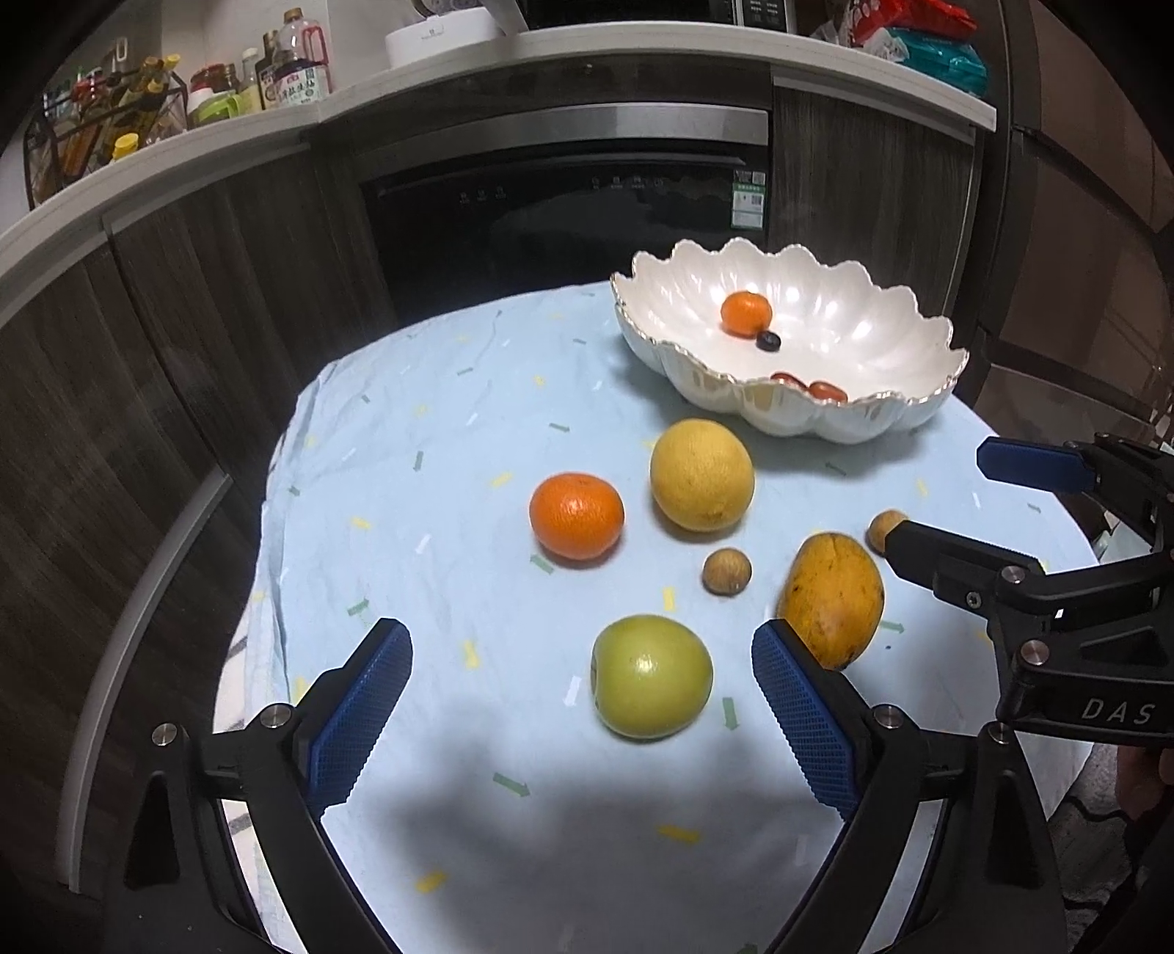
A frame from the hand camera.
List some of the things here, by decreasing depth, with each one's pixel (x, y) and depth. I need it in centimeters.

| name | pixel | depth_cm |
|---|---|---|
| black oven | [470, 214] | 54.3 |
| small orange fruit | [745, 314] | 34.4 |
| white scalloped bowl | [897, 365] | 30.3 |
| red date | [818, 390] | 28.1 |
| small orange fruit | [575, 516] | 20.9 |
| yellow lemon | [702, 478] | 20.5 |
| green apple | [651, 676] | 14.2 |

